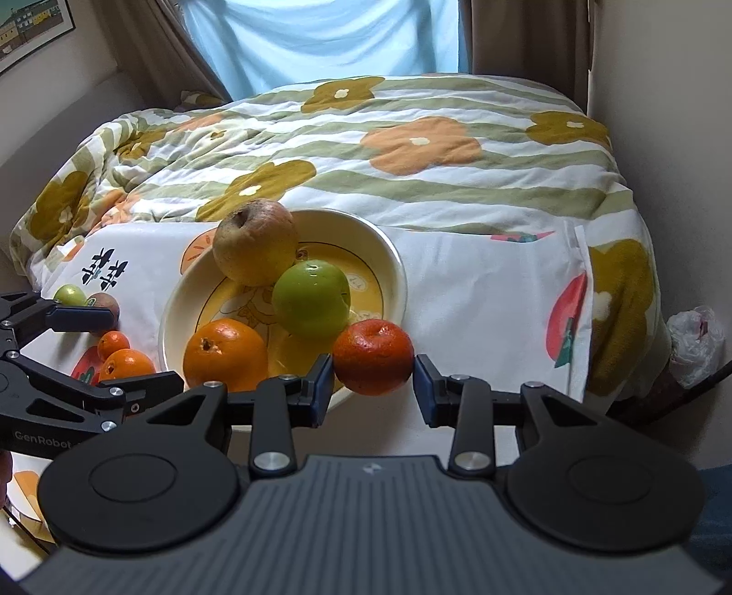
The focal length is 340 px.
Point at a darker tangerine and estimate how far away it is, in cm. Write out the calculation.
Pixel: (372, 357)
Endpoints: (368, 319), (378, 395)
Size in pixels = sqrt((378 - 368)**2 + (395 - 319)**2) = 77 px
True size ~ 3.2 cm
Depth = focal length * true size / size in pixels = 340 * 3.2 / 77 = 14.1 cm
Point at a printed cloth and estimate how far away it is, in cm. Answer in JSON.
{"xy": [479, 283], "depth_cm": 25.8}
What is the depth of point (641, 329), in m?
0.383
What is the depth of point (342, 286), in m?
0.223
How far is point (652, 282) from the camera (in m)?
0.402
